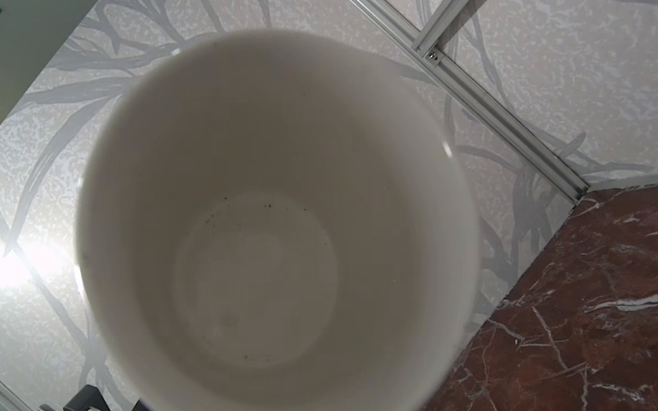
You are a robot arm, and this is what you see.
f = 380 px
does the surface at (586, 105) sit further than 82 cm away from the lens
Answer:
Nope.
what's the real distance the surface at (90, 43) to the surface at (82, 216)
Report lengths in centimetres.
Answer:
83.3 cm.
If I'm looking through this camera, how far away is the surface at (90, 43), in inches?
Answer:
28.1 in.
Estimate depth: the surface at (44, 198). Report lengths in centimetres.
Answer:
69.4 cm.
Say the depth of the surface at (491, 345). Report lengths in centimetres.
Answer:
63.9 cm.
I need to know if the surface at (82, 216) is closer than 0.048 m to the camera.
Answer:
Nope.
